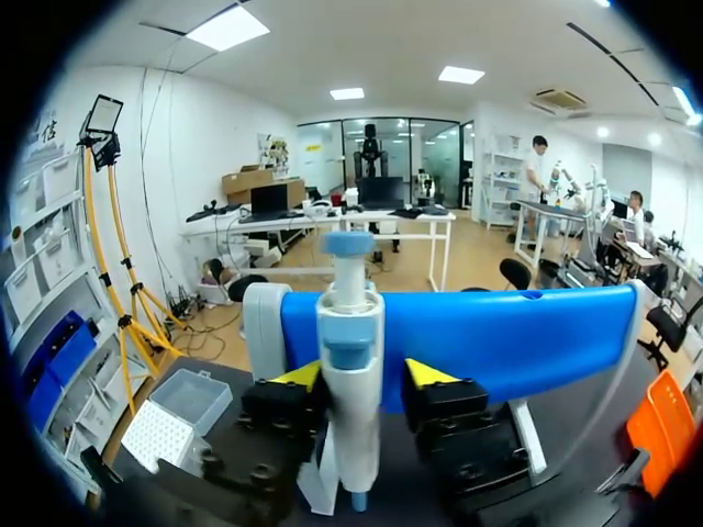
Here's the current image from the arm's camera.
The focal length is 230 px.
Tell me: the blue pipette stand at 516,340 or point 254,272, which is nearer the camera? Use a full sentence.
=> Between point 254,272 and the blue pipette stand at 516,340, the nearer to the camera turns out to be the blue pipette stand at 516,340.
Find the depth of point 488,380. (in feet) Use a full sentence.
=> The camera's distance to point 488,380 comes out to 0.4ft.
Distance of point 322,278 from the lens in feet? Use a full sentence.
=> Point 322,278 has a depth from the camera of 7.8ft.
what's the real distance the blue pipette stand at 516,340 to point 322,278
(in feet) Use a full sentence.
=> The Euclidean distance from the blue pipette stand at 516,340 to point 322,278 measures 7.6ft.
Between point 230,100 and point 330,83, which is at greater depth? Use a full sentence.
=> As for point 230,100 and point 330,83, the farther away is point 330,83.
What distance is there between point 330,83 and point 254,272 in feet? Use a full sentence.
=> The real-world distance between point 330,83 and point 254,272 is approximately 10.8ft.
